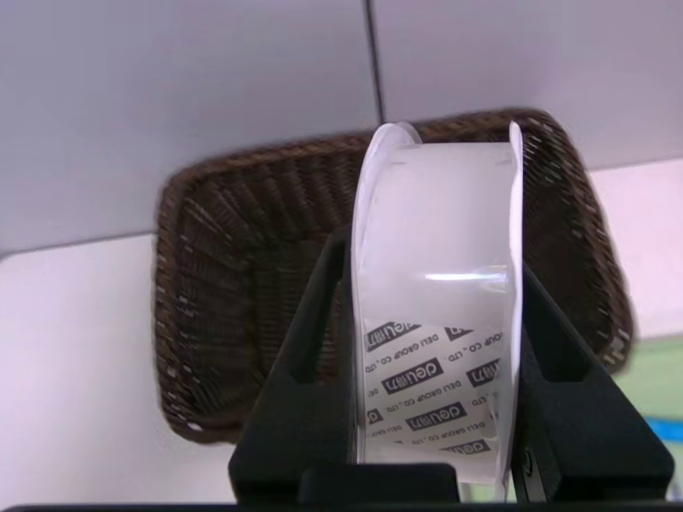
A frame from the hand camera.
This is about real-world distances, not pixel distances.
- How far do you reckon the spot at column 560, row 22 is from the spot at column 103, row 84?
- 27.5 cm
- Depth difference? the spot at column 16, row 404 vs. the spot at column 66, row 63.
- 14.5 cm
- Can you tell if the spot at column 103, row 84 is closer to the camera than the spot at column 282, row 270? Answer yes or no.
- Yes
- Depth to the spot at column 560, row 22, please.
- 25.9 cm
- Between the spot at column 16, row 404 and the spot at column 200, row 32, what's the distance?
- 35.9 cm
